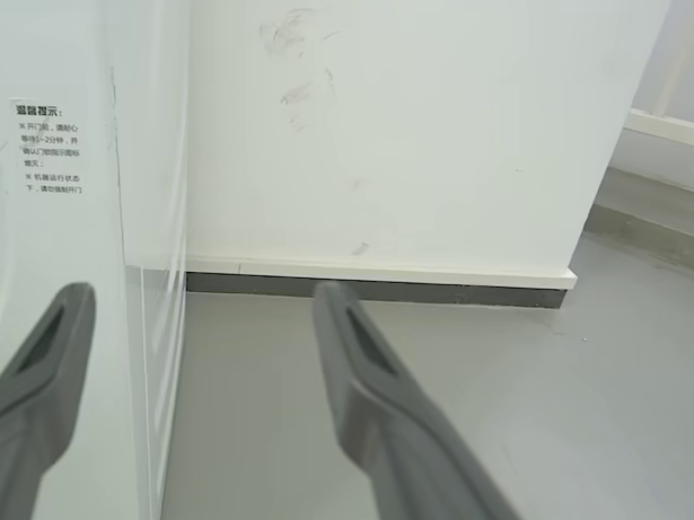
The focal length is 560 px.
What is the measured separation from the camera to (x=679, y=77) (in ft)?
4.866

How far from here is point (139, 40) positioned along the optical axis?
0.306 m

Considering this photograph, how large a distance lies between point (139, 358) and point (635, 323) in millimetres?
1020

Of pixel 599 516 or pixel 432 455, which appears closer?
pixel 432 455

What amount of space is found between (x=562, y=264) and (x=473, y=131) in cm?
30.5

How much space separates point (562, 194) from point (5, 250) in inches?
35.73

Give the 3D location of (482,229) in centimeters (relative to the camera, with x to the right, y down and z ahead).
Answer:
(21.7, -5.1, 102.6)

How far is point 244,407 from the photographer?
0.791 metres

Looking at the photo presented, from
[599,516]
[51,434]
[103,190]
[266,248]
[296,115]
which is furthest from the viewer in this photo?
[266,248]

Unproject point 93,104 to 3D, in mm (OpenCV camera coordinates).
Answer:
(-121, -76, 250)

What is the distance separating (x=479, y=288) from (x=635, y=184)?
735mm

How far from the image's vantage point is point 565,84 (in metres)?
0.924

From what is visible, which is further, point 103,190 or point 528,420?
point 528,420

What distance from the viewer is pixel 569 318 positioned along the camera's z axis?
3.709 ft

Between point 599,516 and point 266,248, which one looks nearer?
point 599,516

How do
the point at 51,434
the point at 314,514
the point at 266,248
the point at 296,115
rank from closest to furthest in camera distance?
the point at 51,434, the point at 314,514, the point at 296,115, the point at 266,248

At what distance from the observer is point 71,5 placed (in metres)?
0.227

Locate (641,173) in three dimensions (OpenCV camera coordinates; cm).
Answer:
(72.1, -21.9, 163.6)

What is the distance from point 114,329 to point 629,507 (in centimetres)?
71.3

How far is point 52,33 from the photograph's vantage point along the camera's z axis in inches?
9.07

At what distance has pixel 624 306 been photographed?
1.195m

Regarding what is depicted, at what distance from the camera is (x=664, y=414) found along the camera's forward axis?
0.948 meters

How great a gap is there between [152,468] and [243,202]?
1.833ft
